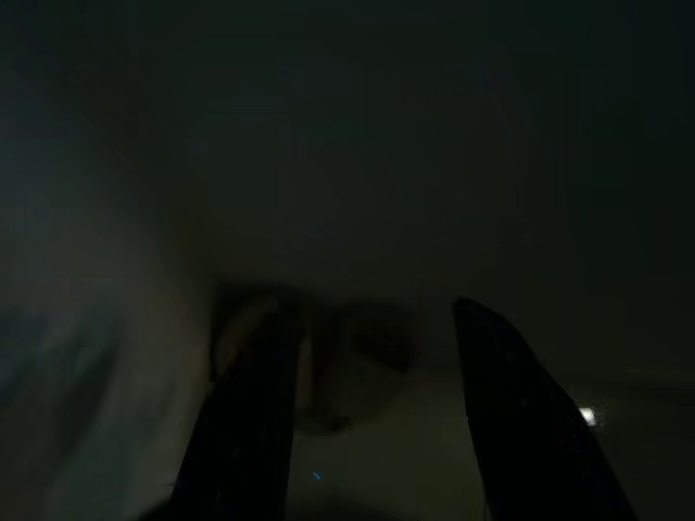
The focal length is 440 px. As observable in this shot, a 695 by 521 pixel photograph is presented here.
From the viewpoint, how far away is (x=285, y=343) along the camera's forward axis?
9.0 centimetres

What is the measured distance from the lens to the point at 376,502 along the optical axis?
0.735 meters

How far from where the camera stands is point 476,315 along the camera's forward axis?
0.327ft
